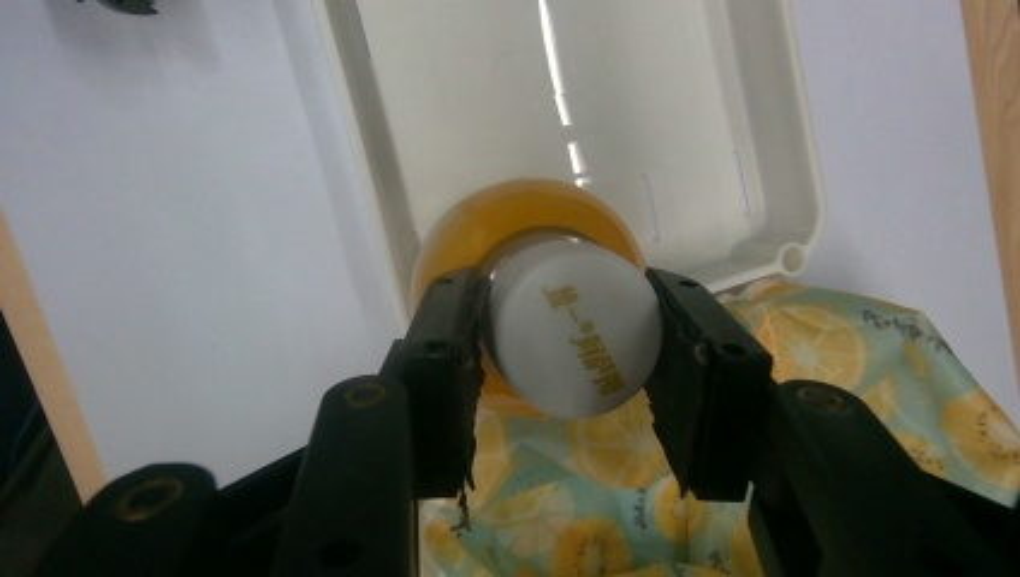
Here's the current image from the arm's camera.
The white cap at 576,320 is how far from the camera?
Around 88 millimeters.

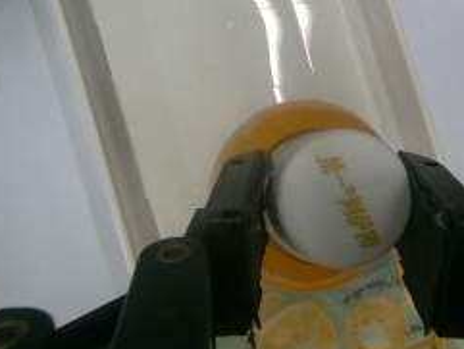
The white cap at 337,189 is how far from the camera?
Around 88 millimeters.

